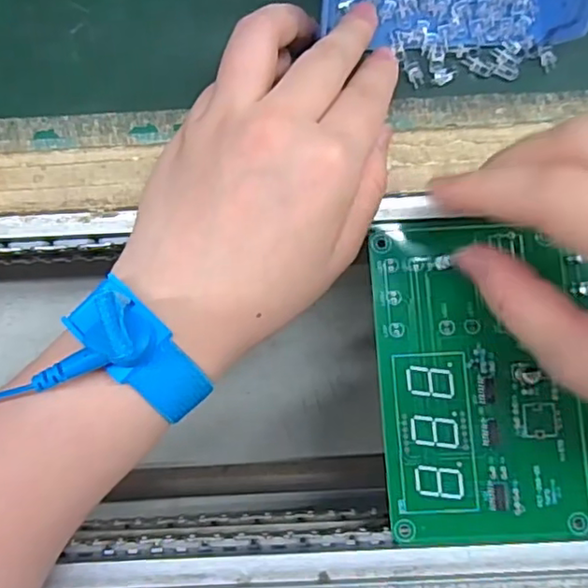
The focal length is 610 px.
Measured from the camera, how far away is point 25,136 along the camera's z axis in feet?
0.751

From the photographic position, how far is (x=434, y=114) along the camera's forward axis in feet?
0.828

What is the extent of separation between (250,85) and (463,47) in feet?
0.333

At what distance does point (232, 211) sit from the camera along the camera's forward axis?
0.650 ft

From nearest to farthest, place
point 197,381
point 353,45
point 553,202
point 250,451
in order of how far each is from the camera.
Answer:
point 553,202 < point 197,381 < point 353,45 < point 250,451

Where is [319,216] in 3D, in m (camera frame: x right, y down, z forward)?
(0.006, -0.026, 0.202)

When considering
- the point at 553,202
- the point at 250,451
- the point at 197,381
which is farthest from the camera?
the point at 250,451

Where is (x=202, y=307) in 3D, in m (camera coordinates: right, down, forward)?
(-0.032, 0.004, 0.200)

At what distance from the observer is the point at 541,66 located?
0.261 m

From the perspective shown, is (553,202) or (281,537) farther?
(281,537)

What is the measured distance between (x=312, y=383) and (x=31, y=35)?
232 millimetres

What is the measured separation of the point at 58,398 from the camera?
7.30 inches

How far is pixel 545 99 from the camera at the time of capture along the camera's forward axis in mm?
259

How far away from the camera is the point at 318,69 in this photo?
0.214m

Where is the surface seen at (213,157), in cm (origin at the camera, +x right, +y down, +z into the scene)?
(-2.9, -4.7, 20.2)

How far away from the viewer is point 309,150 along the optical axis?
195mm

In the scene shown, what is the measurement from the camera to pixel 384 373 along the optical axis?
256 millimetres

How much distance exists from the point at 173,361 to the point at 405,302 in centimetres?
10.6

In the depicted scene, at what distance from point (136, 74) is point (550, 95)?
0.167m

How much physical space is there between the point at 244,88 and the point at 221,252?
58mm

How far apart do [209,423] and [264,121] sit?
0.210 m

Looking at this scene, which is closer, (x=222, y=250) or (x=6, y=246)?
(x=222, y=250)

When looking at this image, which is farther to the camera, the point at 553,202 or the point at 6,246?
the point at 6,246
